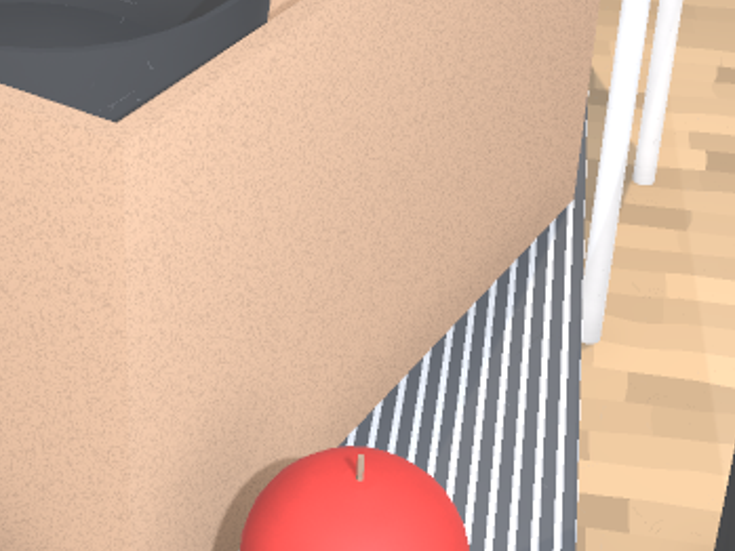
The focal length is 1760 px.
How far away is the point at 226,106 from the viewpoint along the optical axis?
0.584m

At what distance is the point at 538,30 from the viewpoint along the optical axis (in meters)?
0.824

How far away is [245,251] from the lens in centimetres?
63.1

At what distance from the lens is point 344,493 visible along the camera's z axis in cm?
62.6

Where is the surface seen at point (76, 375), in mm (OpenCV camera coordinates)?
(-99, 34, 597)

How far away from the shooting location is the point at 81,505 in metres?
0.629

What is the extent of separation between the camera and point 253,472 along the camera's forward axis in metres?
0.698

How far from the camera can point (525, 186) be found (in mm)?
877

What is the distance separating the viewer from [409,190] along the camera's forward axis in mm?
748

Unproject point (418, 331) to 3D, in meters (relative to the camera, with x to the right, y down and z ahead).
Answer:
(0.023, 0.025, 0.809)

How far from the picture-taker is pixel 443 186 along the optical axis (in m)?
0.780

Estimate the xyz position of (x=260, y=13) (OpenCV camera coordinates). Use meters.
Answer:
(-0.042, -0.104, 0.697)
